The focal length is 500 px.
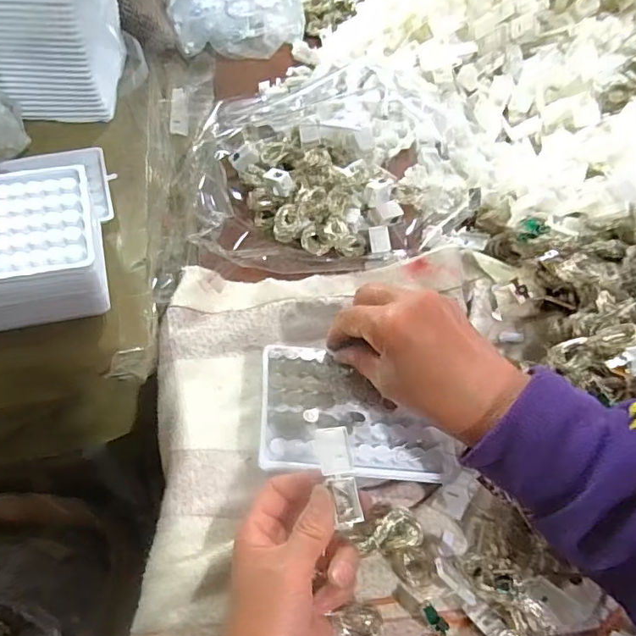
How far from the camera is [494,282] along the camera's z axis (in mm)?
455

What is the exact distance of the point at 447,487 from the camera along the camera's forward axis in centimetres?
35.7

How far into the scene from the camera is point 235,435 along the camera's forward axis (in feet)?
1.190

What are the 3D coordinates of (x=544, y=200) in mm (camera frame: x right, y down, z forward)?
(175, -91, 468)

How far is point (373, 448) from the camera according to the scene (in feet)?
1.139

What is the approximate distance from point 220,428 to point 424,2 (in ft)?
1.838

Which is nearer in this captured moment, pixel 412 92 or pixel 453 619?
pixel 453 619

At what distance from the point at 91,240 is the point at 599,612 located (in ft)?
1.330

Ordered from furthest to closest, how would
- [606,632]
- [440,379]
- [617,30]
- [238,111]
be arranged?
1. [617,30]
2. [238,111]
3. [606,632]
4. [440,379]

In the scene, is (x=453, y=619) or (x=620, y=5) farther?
(x=620, y=5)

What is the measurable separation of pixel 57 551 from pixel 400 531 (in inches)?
27.87

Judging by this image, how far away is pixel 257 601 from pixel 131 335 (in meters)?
0.205

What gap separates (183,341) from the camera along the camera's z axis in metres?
0.392

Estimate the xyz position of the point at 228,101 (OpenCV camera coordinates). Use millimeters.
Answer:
(-107, -236, 579)

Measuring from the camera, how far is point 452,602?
12.85 inches

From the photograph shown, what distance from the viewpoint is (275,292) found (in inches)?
17.38

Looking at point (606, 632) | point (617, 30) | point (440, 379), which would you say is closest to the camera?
point (440, 379)

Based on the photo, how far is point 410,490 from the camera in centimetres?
35.5

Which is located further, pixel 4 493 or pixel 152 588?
pixel 4 493

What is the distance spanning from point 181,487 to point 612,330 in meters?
0.310

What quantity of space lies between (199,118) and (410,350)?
1.294 ft

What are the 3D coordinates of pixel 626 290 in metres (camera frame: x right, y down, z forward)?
(0.200, -0.014, 0.391)

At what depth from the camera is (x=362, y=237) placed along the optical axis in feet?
1.575
